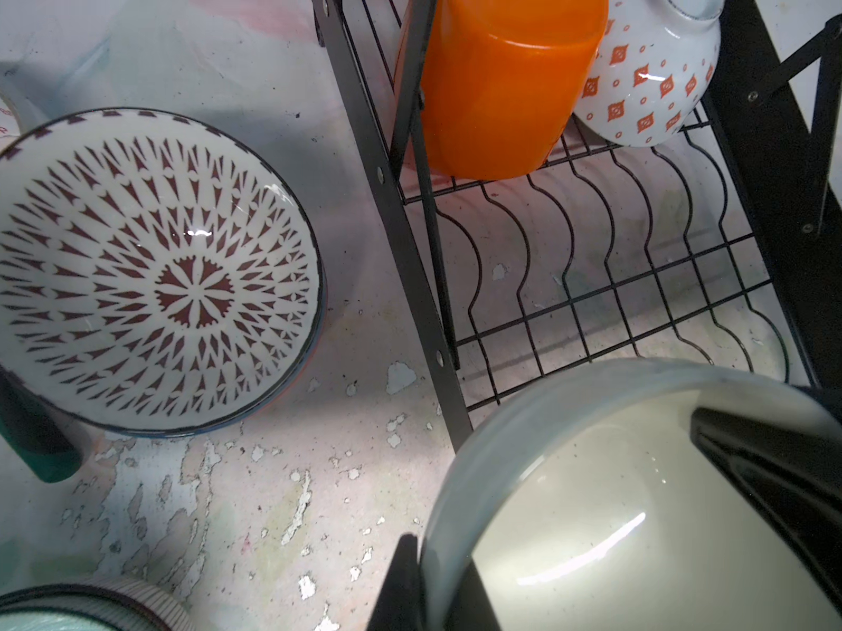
the brown-patterned bowl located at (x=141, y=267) lateral side vs the fingertips ... Left
in-hand camera vertical offset from the tool axis to the brown-patterned bowl ... Up: 1.7in
required lateral move for the dish rack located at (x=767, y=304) ... Right
jaw tips to the dish rack forward along the gripper's axis ... 7.7in
